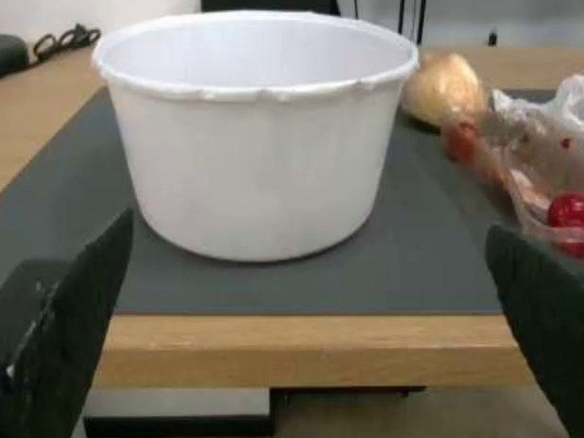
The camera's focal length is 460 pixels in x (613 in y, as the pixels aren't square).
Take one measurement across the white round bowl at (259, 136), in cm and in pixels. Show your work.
True size ≈ 17.9 cm
Edges: (121, 136), (391, 136)
Size in the image = 391 - 121 = 270 px
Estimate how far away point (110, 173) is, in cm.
41.4
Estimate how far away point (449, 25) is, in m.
2.991
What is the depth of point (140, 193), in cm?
32.5
